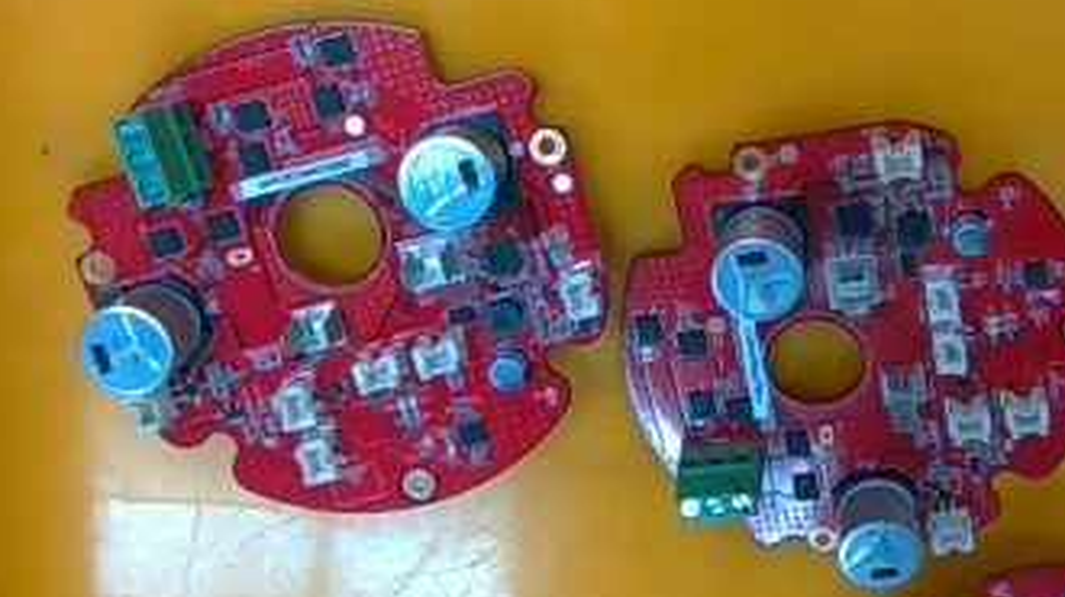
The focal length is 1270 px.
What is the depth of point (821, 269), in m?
0.235
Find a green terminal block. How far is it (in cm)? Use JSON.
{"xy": [166, 150], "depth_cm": 21.6}
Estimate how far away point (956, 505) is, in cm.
25.8
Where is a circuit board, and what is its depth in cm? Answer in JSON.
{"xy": [482, 233], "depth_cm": 22.8}
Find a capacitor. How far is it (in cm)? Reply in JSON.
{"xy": [140, 343], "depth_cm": 21.7}
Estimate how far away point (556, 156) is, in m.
0.225
